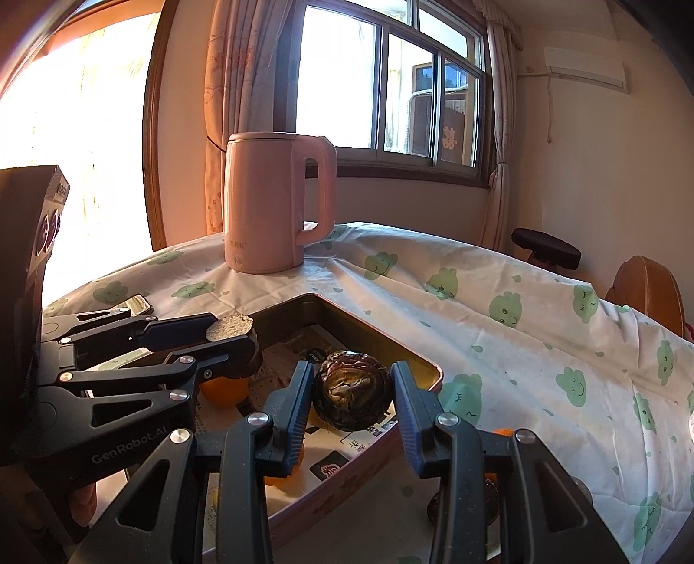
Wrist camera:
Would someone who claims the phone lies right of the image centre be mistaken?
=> yes
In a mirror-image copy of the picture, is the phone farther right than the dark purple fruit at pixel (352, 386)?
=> yes
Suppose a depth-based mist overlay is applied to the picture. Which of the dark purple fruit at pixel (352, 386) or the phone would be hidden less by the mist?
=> the dark purple fruit
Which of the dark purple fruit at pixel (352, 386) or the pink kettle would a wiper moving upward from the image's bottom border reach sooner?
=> the dark purple fruit
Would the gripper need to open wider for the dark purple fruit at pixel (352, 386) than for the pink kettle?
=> no
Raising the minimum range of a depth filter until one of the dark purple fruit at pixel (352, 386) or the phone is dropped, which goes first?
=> the dark purple fruit
